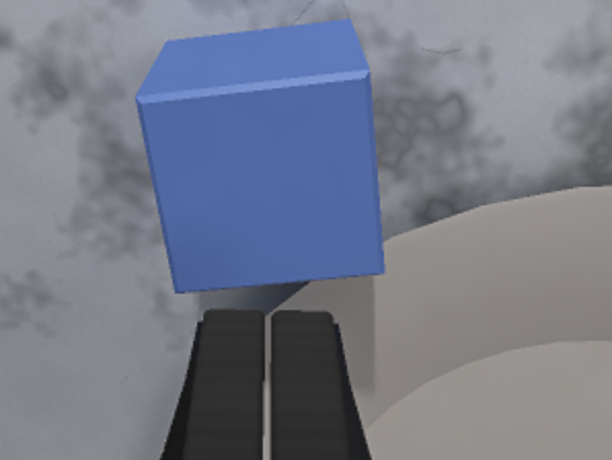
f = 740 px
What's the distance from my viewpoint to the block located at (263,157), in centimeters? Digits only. 14.1
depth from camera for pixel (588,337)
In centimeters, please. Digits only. 21.3
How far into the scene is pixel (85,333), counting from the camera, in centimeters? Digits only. 21.4
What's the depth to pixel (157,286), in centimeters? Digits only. 20.7
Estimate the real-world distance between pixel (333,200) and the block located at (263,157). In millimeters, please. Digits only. 16
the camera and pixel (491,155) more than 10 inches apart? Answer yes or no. no
